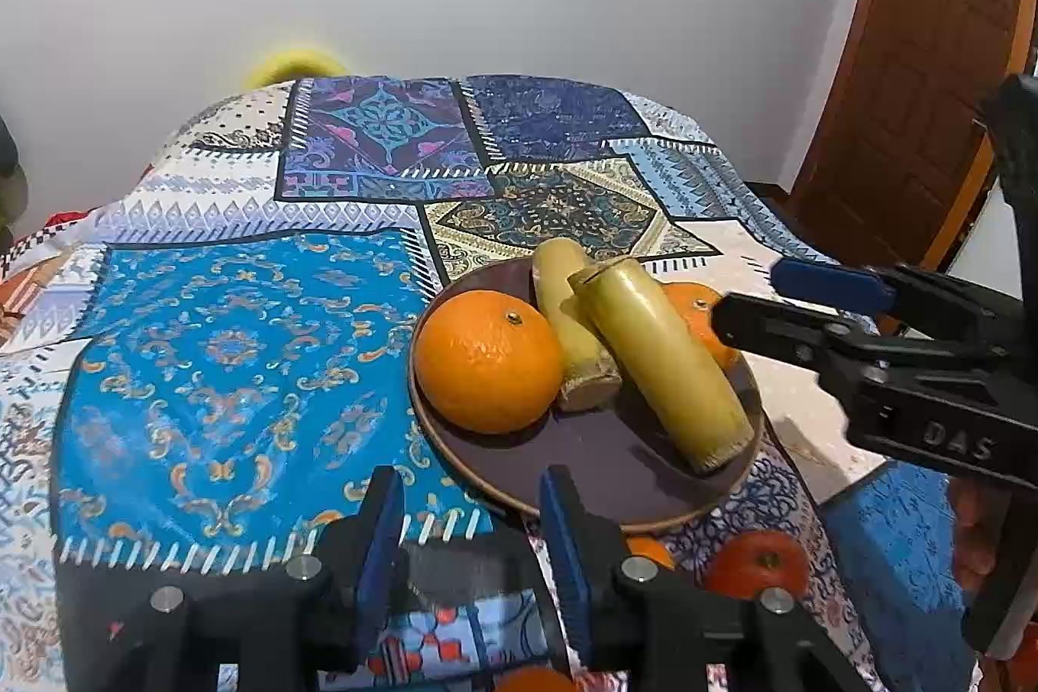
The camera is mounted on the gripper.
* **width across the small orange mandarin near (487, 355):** 6.4 cm
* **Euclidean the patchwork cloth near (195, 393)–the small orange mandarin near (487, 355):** 15.2 cm
